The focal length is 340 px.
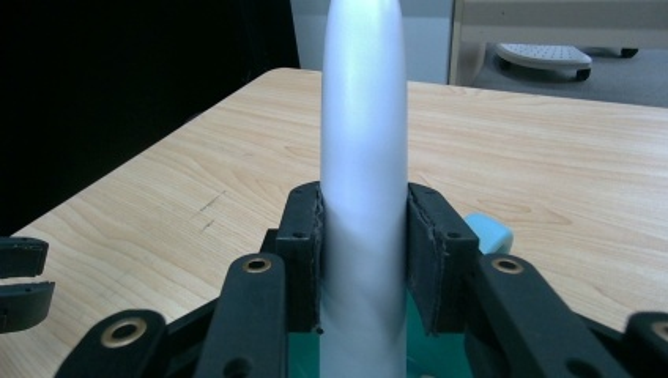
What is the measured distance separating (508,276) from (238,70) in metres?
1.277

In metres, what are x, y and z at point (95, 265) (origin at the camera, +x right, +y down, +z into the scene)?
(-0.186, 0.060, 0.266)

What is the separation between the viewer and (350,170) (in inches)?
3.51

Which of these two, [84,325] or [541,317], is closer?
[541,317]

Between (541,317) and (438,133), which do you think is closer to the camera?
(541,317)

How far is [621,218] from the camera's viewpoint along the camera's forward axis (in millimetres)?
234

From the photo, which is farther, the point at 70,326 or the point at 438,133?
the point at 438,133

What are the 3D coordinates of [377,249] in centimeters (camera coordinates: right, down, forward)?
(1.1, 1.6, 8.9)

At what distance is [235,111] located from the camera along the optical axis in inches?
17.26

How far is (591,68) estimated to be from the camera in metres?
1.638

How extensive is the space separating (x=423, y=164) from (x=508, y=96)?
15.6 centimetres

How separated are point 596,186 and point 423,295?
0.825ft

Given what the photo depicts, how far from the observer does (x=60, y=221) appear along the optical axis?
0.314 m

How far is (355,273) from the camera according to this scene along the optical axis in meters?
0.089

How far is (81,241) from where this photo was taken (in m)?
0.289

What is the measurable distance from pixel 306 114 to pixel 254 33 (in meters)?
0.987

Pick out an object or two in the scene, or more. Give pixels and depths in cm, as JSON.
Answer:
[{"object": "thick handle", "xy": [363, 142], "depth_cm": 8.8}]

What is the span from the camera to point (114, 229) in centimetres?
29.5
